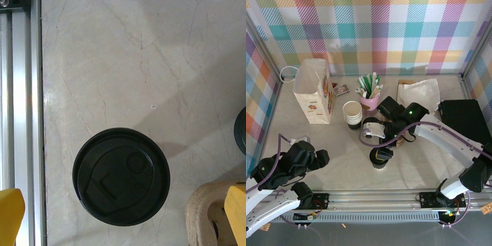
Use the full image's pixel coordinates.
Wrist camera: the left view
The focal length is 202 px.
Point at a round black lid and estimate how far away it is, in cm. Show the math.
Position in the image: (121, 177)
Opposite edges: (86, 142), (156, 212)
Size in pixels = sqrt((156 - 86)**2 + (212 - 142)**2) = 99 px
Physical size ~ 8.7 cm
Depth = focal length * physical size / size in pixels = 202 * 8.7 / 99 = 17.8 cm
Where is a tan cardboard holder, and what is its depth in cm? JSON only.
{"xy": [205, 215], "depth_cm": 20.6}
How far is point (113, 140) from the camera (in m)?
0.17
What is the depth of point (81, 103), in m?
0.30
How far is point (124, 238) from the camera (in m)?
0.29
